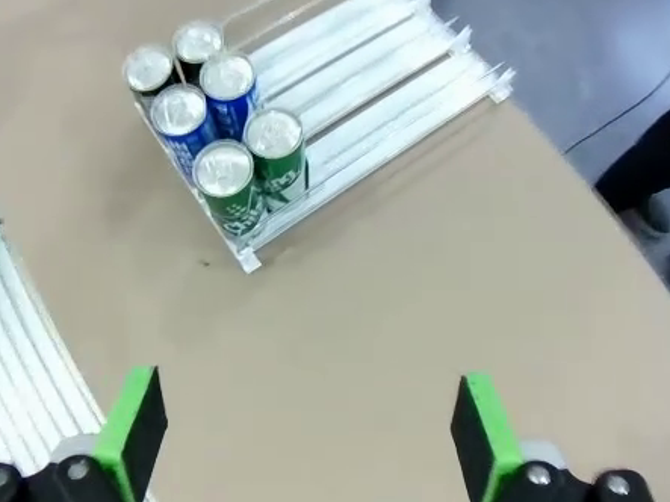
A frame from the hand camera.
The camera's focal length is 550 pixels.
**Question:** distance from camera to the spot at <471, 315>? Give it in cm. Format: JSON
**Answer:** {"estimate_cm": 55.8}

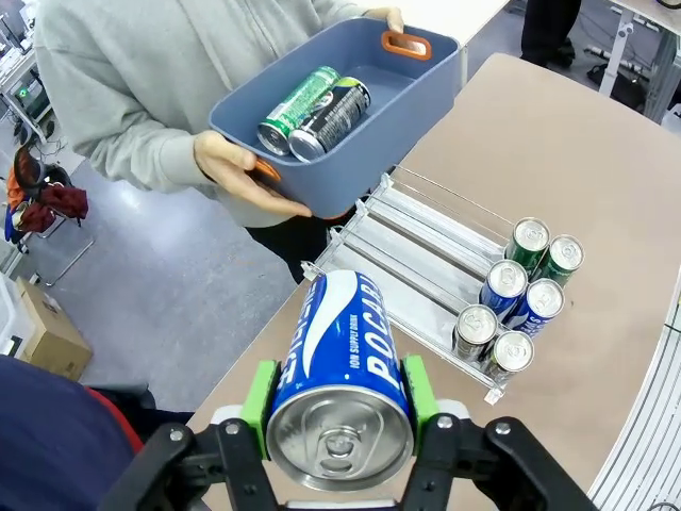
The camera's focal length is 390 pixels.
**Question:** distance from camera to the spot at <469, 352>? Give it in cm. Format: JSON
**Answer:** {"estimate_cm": 48.8}

